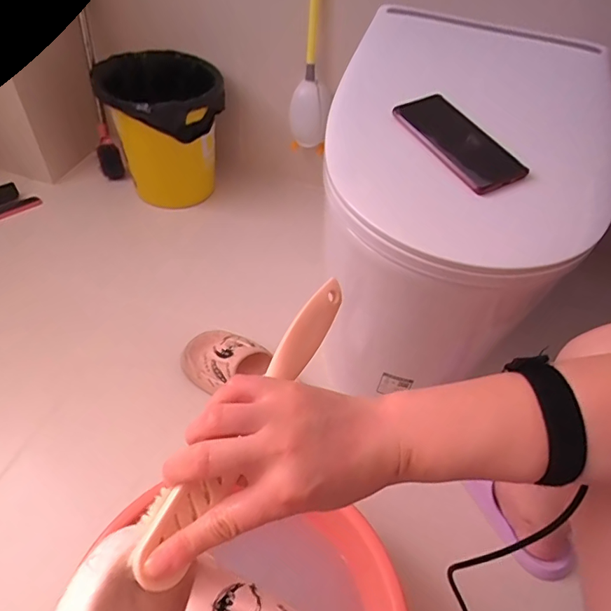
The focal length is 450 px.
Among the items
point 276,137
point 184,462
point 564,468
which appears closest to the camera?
point 184,462

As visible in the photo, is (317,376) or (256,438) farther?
(317,376)

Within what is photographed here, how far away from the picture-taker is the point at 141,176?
1111mm

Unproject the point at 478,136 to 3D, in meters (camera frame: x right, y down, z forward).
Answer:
(0.206, -0.201, 0.539)

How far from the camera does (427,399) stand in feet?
0.968

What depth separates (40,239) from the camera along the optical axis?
3.549ft

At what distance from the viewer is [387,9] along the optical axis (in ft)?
2.418

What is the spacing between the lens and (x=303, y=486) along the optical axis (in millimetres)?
247

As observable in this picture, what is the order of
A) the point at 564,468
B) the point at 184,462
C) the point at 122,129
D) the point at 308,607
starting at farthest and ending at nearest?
the point at 122,129, the point at 308,607, the point at 564,468, the point at 184,462

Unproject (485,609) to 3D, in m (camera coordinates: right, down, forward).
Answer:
(0.250, 0.424, 0.632)

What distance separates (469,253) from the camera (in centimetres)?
100.0

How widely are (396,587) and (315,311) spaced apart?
0.375 m

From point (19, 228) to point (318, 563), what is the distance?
992mm

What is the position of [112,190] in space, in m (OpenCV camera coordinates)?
(-0.492, -0.294, 1.157)

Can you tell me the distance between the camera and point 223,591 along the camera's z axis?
0.856ft

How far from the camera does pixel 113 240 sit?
1082mm

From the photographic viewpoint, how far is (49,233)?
1089mm

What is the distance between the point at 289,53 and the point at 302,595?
3.500 ft

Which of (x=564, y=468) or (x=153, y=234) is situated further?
(x=153, y=234)

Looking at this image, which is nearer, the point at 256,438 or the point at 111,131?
the point at 256,438

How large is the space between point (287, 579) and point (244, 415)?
1.597 ft

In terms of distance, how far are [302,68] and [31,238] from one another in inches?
29.37

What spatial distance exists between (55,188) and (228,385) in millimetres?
1095
